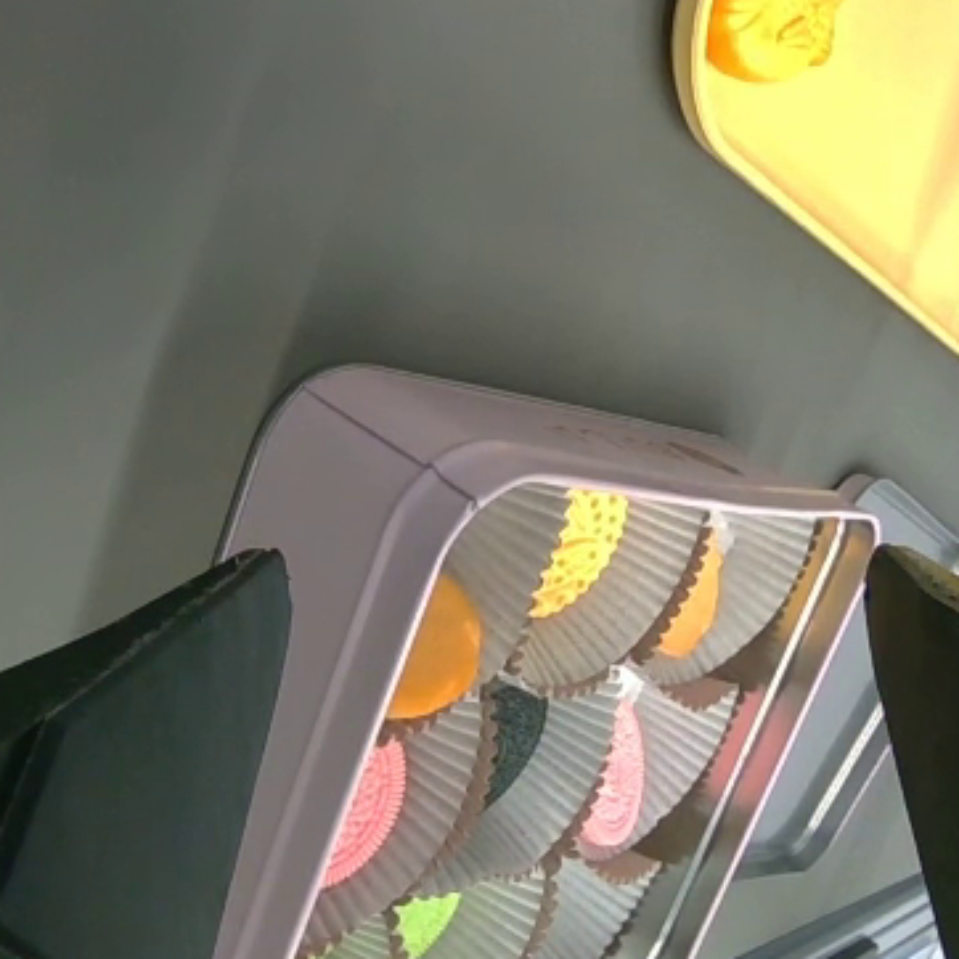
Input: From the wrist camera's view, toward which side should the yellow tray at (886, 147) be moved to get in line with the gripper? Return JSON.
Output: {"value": "left"}
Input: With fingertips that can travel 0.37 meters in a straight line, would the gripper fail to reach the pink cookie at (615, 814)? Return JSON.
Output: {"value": false}
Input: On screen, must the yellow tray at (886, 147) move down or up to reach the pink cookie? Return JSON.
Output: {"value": "down"}
